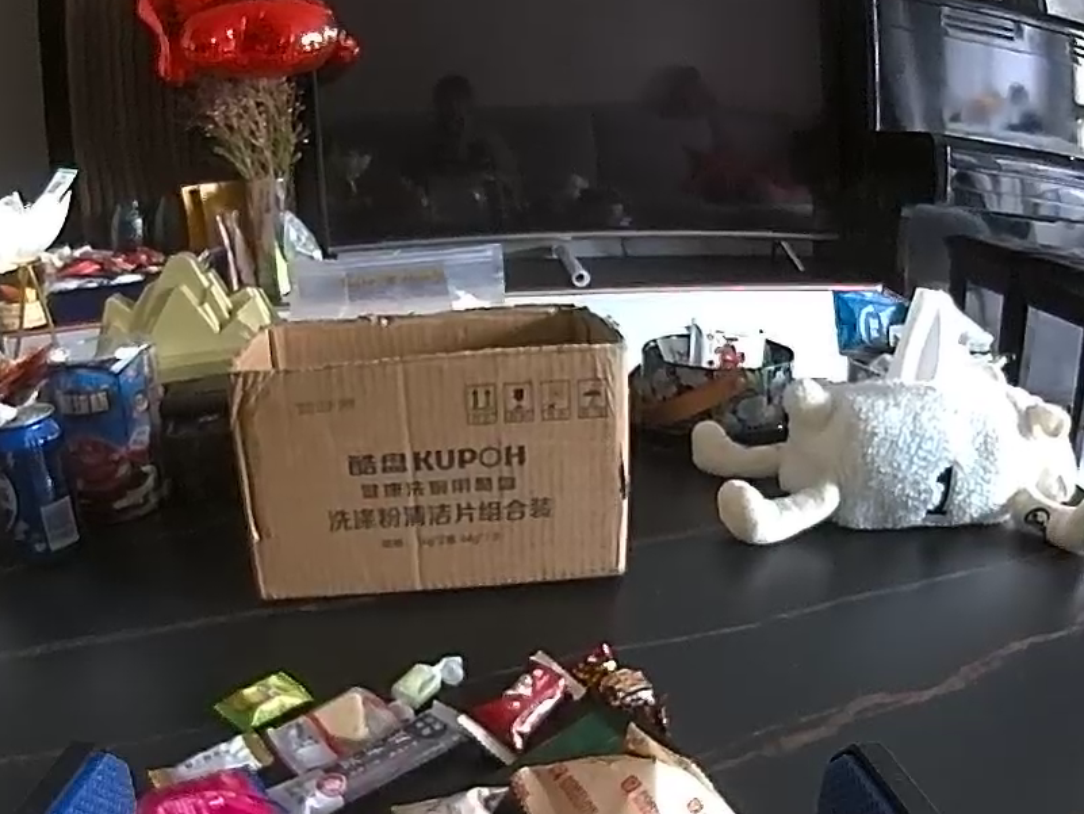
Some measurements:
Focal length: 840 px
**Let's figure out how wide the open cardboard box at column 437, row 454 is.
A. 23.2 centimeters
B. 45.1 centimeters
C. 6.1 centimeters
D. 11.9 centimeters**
A

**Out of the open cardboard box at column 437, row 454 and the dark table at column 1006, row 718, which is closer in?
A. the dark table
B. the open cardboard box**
A

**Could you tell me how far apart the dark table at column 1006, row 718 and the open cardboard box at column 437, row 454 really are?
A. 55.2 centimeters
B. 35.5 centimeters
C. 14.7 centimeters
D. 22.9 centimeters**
B

